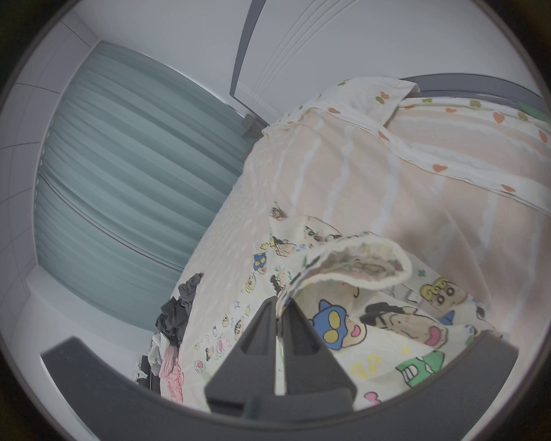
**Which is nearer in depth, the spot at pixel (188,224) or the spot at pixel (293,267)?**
spot at pixel (293,267)

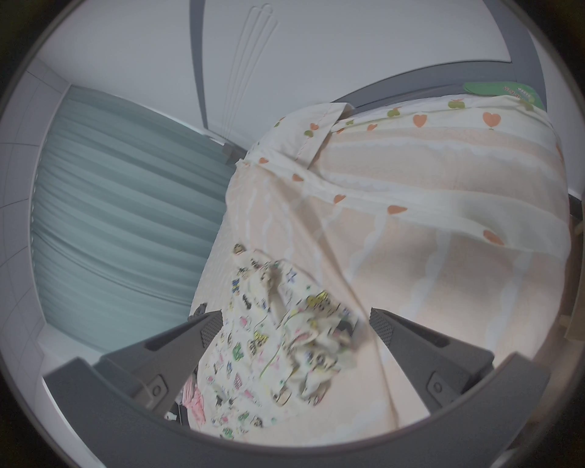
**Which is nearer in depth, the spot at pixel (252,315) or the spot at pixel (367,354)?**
spot at pixel (367,354)

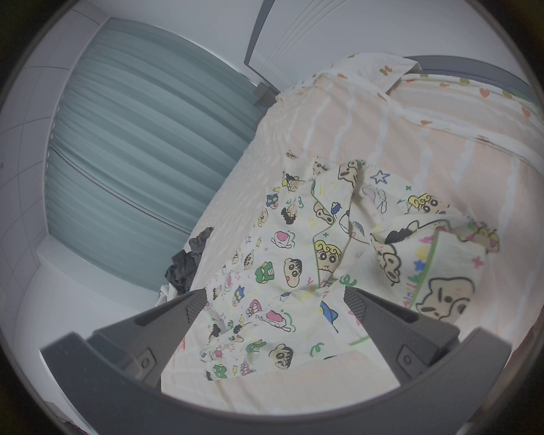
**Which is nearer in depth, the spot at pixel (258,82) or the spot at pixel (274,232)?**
spot at pixel (274,232)

